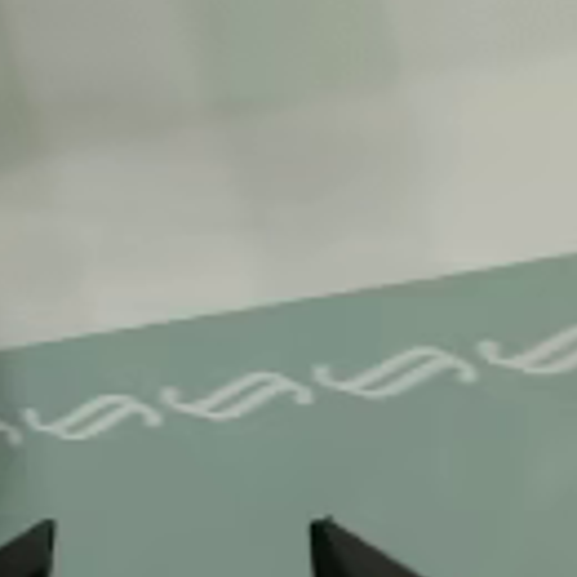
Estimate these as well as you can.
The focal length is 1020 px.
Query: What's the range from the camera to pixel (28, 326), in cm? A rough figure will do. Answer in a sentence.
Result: The distance from the camera to pixel (28, 326) is 24 cm.
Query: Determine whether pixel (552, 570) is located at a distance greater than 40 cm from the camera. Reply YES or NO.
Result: NO
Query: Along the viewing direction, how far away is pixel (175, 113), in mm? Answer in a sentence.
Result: Pixel (175, 113) sits 226 mm from the camera.
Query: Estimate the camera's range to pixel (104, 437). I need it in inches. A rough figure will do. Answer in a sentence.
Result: The range from the camera to pixel (104, 437) is 9 in.
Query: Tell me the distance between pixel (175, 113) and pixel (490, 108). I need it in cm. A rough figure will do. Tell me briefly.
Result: Straight-line distance, pixel (175, 113) to pixel (490, 108): 7 cm.
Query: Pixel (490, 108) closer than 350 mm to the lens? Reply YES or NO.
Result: YES
